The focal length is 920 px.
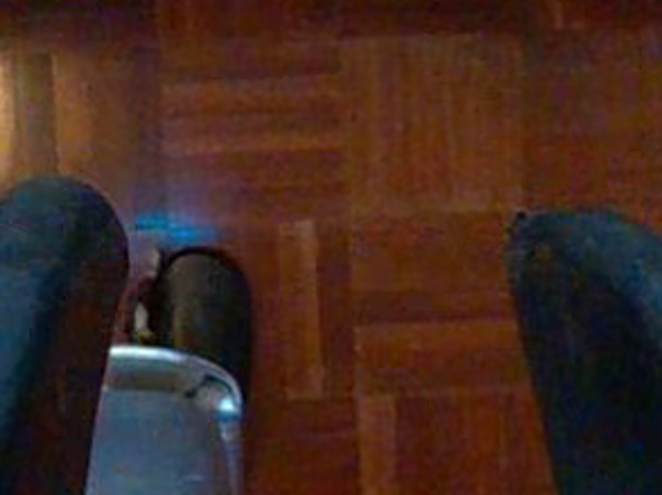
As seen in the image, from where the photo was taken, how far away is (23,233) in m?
0.081

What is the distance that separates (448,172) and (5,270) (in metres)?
0.613

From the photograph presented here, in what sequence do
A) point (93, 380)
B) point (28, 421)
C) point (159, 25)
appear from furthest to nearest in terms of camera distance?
point (159, 25) > point (93, 380) > point (28, 421)

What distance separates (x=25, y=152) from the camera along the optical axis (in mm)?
638

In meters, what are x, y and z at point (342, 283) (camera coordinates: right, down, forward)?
(0.008, 0.026, 0.671)

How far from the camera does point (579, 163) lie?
2.239 ft

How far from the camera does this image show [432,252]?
2.222 ft

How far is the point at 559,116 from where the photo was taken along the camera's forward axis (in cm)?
67.9

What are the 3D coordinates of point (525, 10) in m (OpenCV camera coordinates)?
(0.143, -0.176, 0.665)

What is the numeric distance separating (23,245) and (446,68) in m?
0.612

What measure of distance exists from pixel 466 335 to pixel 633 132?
0.198 meters

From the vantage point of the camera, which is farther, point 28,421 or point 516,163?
point 516,163

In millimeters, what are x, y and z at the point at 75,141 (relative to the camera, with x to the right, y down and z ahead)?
(-185, -77, 640)

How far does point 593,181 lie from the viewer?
0.686 m

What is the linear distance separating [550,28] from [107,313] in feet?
2.060

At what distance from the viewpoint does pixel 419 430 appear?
2.256ft

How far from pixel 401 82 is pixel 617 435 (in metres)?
0.599

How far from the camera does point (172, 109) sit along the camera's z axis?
0.644 m

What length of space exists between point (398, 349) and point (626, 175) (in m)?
0.216

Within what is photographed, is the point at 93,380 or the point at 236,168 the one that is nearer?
the point at 93,380

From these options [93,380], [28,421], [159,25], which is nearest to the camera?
[28,421]

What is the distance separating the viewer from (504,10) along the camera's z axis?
0.663m

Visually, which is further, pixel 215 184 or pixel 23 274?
pixel 215 184
